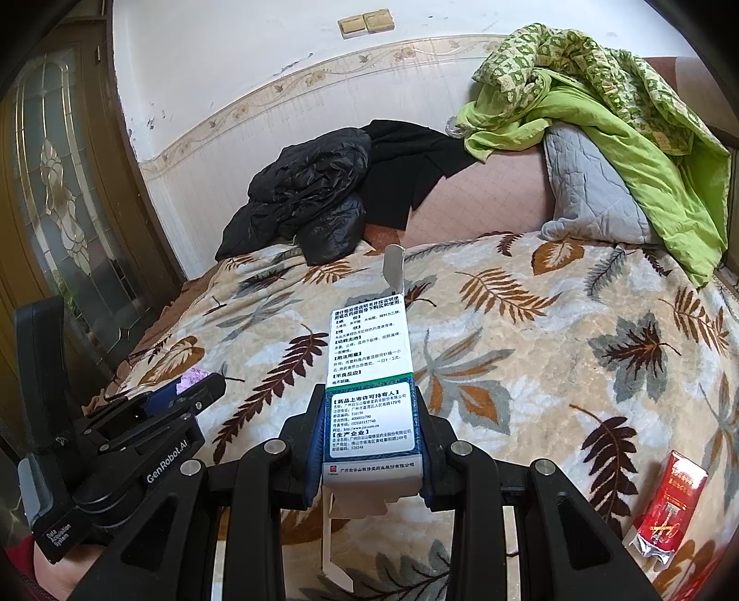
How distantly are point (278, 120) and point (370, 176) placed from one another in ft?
1.536

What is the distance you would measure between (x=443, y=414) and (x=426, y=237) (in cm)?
48.1

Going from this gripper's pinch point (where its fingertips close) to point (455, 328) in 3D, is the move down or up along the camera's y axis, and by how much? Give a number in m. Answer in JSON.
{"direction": "up", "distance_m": 0.026}

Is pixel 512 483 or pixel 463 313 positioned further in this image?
pixel 463 313

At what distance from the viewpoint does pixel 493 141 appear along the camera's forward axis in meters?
0.539

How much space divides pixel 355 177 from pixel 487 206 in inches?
12.35

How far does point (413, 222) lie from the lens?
629 millimetres

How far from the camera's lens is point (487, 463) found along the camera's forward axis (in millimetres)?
68

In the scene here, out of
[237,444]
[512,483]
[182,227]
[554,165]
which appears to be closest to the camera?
[512,483]

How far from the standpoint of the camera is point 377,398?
0.094 m

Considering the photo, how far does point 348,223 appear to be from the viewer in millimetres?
617

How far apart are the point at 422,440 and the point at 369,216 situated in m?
0.628

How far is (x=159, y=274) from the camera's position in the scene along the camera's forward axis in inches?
37.57

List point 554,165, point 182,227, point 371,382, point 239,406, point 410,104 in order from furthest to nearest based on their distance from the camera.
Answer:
point 182,227, point 410,104, point 554,165, point 239,406, point 371,382

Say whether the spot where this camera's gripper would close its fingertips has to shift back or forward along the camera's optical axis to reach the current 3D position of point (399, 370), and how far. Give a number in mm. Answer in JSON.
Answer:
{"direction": "back", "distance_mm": 30}

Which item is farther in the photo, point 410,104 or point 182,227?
point 182,227

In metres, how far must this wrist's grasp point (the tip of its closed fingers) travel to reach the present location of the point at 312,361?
0.250

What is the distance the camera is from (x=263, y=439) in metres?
0.273

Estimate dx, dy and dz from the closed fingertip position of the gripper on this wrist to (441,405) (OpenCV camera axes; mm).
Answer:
(74, 47, 131)

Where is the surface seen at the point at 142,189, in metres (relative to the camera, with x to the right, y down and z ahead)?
(-0.929, -0.542, 0.821)

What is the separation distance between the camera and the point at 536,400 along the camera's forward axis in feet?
0.756

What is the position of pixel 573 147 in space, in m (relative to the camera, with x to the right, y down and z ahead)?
(0.461, -0.379, 0.409)

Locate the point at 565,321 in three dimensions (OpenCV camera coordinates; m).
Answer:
(0.255, 0.002, 0.295)

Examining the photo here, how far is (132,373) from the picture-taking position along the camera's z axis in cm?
44.8

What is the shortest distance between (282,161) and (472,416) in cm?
78.3

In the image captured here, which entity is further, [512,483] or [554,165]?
[554,165]

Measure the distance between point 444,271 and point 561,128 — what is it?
491 mm
